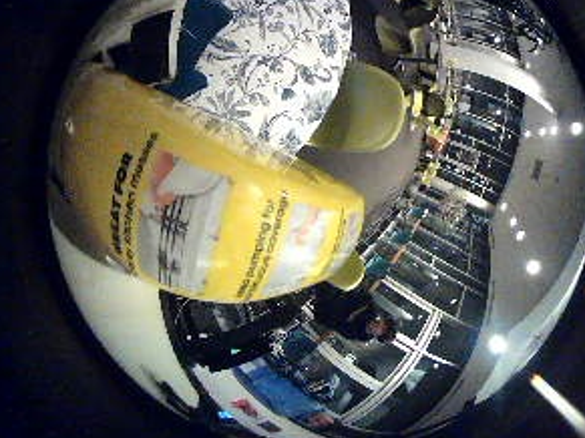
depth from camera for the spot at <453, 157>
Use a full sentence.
Measured from the camera, the spot at <453, 157> is 2.88 m away.
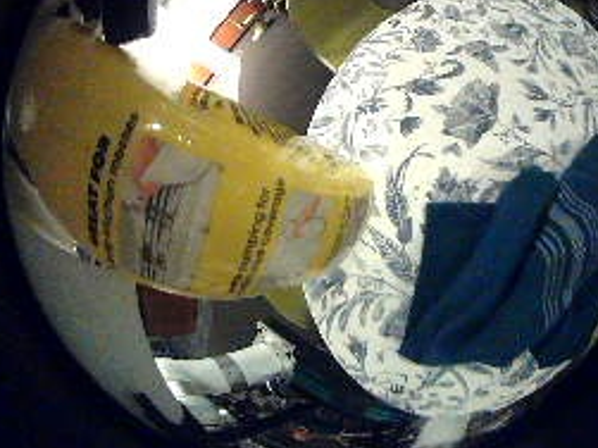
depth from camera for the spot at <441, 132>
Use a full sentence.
Measured from the camera, the spot at <441, 132> is 0.18 m away.
